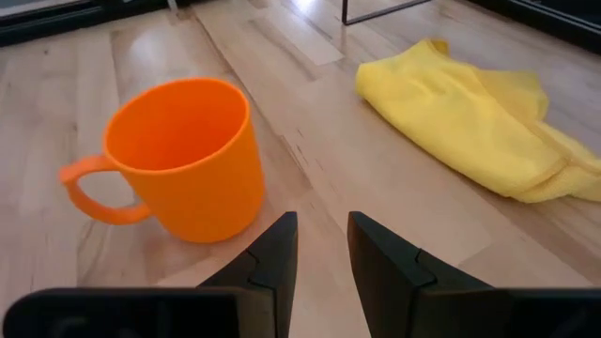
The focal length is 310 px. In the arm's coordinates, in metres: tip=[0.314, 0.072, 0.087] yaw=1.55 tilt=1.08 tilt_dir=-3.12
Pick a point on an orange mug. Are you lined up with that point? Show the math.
Orange mug: pixel (180, 144)
Going straight down, the gripper lands at: (327, 313)
Error right in the picture ≈ -0.103 m
Error up in the picture ≈ 0.105 m
Picture right, in the arm's axes = (cos(yaw), sin(yaw)) = (cos(1.55), sin(1.55)) = (0.021, 1.000)
Picture up, in the arm's axes = (-sin(yaw), cos(yaw)) = (-1.000, 0.021)
Move = error right × picture right + error up × picture up = -0.103 × (0.021, 1.000) + 0.105 × (-1.000, 0.021) = (-0.107, -0.101) m
Target = tip + move = (0.314, 0.072) + (-0.107, -0.101) = (0.207, -0.029) m
Length of the move = √((-0.107)² + (-0.101)²) = 0.147 m
Lined up (within 0.02 m)? 0.147 ≥ 0.02, so no
